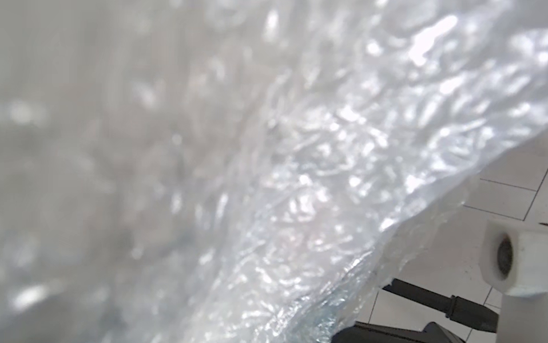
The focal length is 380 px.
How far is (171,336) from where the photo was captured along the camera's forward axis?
103mm

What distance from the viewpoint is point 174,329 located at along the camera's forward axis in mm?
104

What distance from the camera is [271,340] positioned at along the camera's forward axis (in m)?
0.14

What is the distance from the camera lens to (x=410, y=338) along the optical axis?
224 mm

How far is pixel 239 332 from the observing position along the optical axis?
5.01 inches
